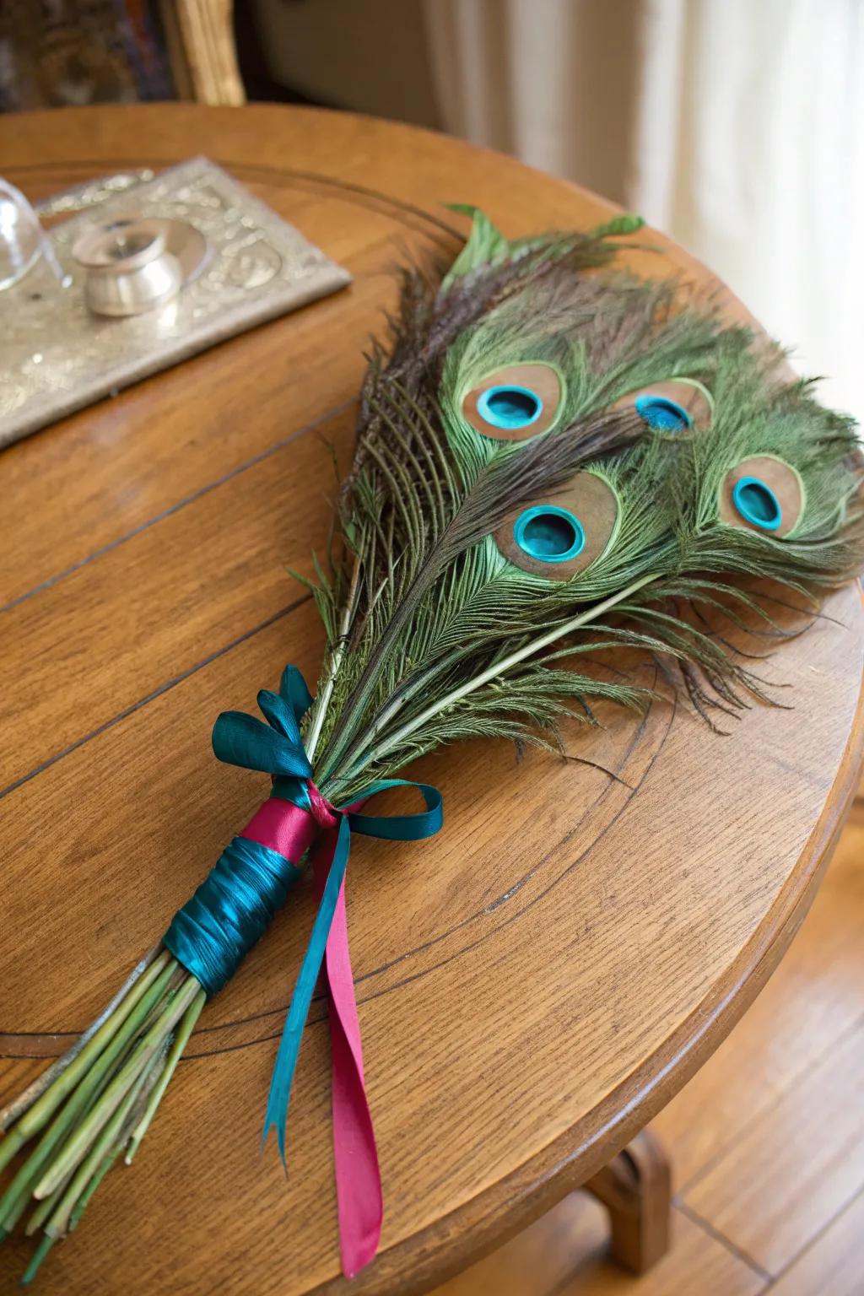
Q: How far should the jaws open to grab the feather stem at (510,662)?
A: 0.4 cm
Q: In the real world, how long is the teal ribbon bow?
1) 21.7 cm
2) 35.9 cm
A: 1
